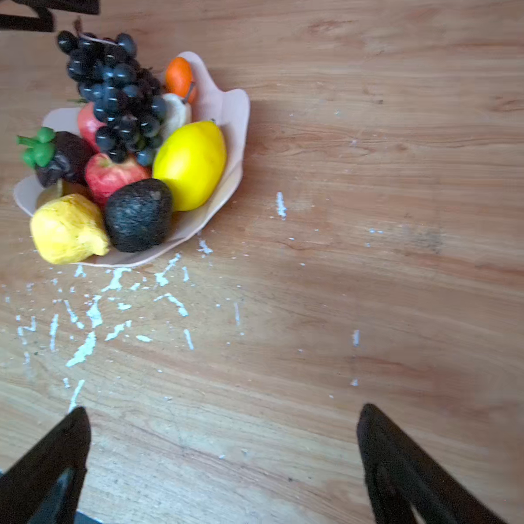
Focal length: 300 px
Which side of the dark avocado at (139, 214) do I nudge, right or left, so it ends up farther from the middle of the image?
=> Right
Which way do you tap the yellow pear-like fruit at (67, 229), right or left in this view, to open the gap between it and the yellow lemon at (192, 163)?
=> Left
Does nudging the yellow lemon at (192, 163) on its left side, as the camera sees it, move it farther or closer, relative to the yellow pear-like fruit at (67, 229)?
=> Farther
